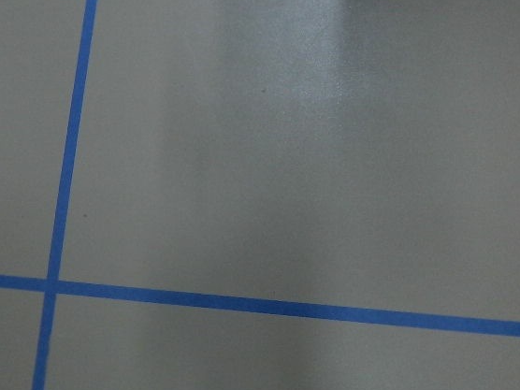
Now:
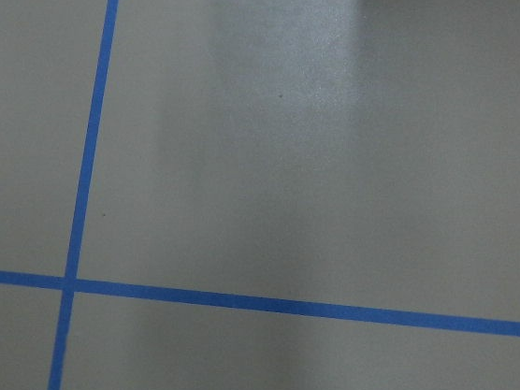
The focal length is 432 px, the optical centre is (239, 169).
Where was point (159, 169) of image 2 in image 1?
[140, 168]
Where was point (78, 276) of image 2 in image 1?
[60, 278]
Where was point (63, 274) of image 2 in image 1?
[44, 276]
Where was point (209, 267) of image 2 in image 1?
[191, 268]
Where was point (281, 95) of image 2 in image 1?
[264, 90]
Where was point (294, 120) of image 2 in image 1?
[277, 115]
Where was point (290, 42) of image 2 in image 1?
[273, 35]
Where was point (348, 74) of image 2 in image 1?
[333, 67]
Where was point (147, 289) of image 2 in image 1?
[129, 290]
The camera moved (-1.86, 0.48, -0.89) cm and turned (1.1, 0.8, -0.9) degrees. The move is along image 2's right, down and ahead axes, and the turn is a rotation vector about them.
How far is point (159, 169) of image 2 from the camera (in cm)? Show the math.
Match in image 1: (140, 168)
Lens distortion: small
Without the rotation = (140, 168) rotated by (-1.1, -0.8, 0.9) degrees = (134, 175)
Parallax in x = 134 - 159 = -25 px
Pixels from centre = 134 - 239 = -105 px
Depth = (focal length * move right - pixels from centre * move ahead) / parallax = (432 * (-1.86) - (-105) * (-0.89)) / (-25) = (-803.52 - 93.45) / (-25) = -896.97 / (-25) = 35.9 cm
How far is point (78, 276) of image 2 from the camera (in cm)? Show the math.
Match in image 1: (60, 278)
Lens distortion: small
Without the rotation = (60, 278) rotated by (-1.1, -0.8, 0.9) degrees = (50, 285)
Parallax in x = 50 - 78 = -28 px
Pixels from centre = 50 - 239 = -189 px
Depth = (focal length * move right - pixels from centre * move ahead) / parallax = (432 * (-1.86) - (-189) * (-0.89)) / (-28) = (-803.52 - 168.21) / (-28) = -971.73 / (-28) = 34.7 cm
